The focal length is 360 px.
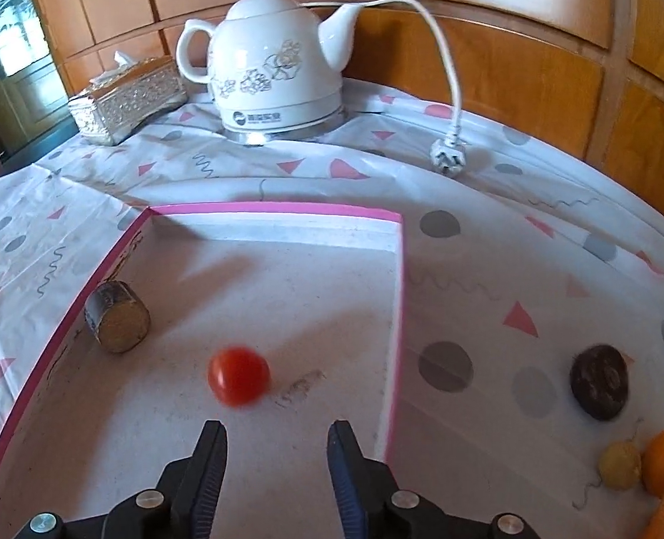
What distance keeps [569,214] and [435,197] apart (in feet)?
0.45

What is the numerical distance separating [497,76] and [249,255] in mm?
328

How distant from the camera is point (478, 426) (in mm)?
154

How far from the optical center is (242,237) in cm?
24.7

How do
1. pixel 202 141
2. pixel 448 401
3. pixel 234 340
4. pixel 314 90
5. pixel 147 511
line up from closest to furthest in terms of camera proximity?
1. pixel 147 511
2. pixel 448 401
3. pixel 234 340
4. pixel 314 90
5. pixel 202 141

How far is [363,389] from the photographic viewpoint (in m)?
0.17

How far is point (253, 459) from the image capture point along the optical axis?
0.461ft

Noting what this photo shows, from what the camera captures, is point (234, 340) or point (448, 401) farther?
point (234, 340)

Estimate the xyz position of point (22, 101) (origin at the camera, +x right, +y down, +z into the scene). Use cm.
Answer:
(-305.6, -201.2, 247.0)

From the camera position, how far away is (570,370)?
0.575 feet

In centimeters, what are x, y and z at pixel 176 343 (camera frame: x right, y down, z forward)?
(-8.7, 4.0, 18.6)

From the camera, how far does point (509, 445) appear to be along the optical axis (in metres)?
0.15

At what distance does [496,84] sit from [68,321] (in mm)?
441

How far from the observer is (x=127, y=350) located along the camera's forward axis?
183 millimetres

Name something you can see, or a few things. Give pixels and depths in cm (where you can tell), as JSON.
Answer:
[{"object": "pink-rimmed tray", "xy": [393, 336], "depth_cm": 16.3}, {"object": "dark round fruit", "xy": [599, 381]}, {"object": "tissue box", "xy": [129, 98], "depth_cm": 44.4}, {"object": "small red tomato", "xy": [239, 375], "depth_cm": 14.8}, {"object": "white kettle", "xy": [273, 72], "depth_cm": 32.0}, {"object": "carrot", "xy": [661, 524]}]

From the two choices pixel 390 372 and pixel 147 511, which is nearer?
pixel 147 511

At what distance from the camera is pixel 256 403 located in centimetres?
16.0

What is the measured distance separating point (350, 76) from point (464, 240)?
31.1 centimetres
